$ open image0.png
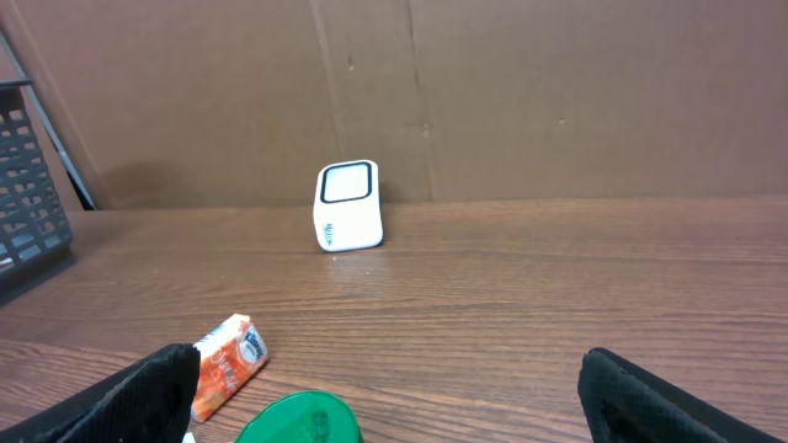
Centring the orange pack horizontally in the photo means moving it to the right.
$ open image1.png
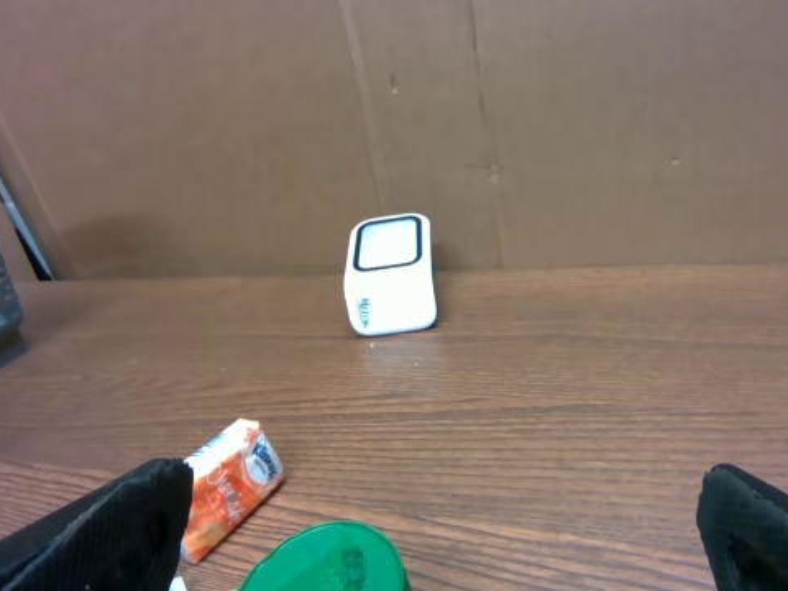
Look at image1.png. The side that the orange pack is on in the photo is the left.
